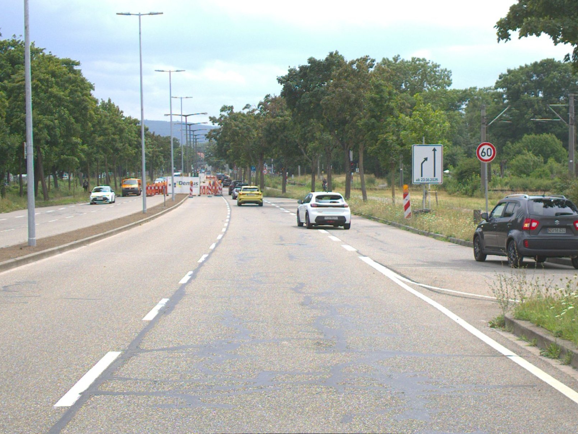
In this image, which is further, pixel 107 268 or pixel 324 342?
pixel 107 268

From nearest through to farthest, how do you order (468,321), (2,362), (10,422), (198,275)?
(10,422) < (2,362) < (468,321) < (198,275)

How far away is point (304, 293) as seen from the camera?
60.8 feet

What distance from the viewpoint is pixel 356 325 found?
14145mm

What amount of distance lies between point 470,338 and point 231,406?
4753mm

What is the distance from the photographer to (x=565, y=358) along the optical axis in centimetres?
1142

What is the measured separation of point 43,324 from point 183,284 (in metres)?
6.16

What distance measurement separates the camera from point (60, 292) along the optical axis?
18.4 m

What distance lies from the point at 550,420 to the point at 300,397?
6.24ft

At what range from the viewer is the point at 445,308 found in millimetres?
16212

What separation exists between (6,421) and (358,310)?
8188 millimetres

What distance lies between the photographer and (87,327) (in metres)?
13.8

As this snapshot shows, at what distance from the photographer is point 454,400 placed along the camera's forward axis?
9.11 metres

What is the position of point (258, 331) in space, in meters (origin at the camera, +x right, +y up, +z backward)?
(-0.34, -1.25, -13.61)

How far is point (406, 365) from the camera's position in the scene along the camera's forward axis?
36.2 feet

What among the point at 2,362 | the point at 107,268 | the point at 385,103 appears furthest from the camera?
the point at 385,103

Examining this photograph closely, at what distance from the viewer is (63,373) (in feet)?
34.1

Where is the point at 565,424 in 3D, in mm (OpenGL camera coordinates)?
(1839, -1370, -8221)

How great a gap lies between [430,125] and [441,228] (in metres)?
11.3

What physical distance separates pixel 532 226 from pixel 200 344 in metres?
15.0

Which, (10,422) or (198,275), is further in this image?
(198,275)

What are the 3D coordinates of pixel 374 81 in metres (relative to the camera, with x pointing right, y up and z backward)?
(5.20, 8.20, -75.46)

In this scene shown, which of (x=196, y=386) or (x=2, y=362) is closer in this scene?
(x=196, y=386)
